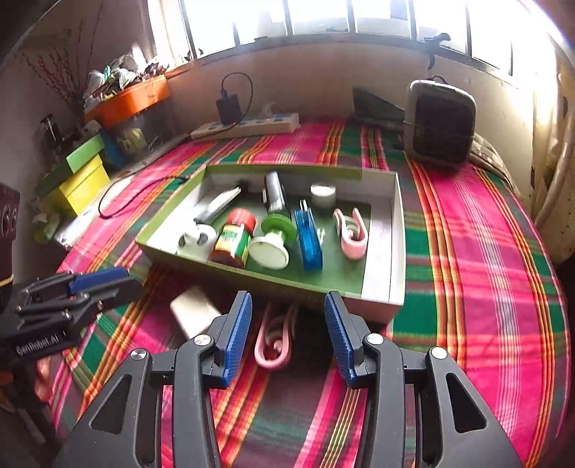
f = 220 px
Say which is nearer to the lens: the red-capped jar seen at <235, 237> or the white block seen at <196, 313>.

The white block

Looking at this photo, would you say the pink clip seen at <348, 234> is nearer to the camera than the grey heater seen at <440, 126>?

Yep

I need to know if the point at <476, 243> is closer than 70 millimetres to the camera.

Nope

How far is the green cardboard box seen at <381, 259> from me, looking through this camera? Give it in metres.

~0.178 metres

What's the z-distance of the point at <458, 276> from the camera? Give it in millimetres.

~152 millimetres

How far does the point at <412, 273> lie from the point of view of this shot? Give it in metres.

~0.165 metres

